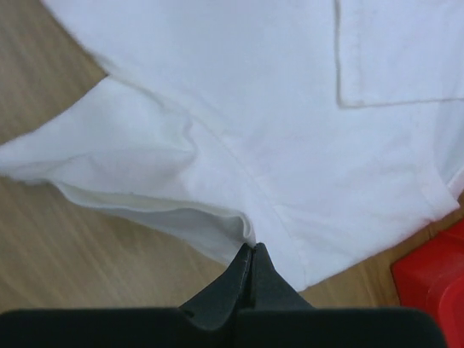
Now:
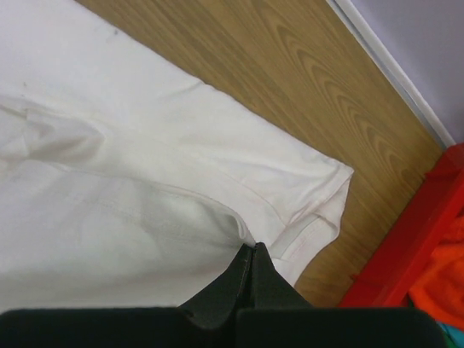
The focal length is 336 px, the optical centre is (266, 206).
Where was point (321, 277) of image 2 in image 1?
out of view
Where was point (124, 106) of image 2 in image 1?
out of view
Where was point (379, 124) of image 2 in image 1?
out of view
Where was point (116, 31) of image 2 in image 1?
out of view
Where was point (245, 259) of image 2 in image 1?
on the gripper
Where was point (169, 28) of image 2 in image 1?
out of view
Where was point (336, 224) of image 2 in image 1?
out of view
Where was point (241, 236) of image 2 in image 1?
moved
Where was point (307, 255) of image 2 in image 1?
out of view
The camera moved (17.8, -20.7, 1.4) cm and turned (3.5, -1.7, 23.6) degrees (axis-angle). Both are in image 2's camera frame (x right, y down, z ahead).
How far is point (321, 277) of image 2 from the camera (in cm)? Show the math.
Match in image 1: out of view, so can't triangulate
Estimated depth: about 34.0 cm
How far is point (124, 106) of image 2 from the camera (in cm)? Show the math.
Match in image 1: out of view, so can't triangulate
Estimated depth: about 27.1 cm
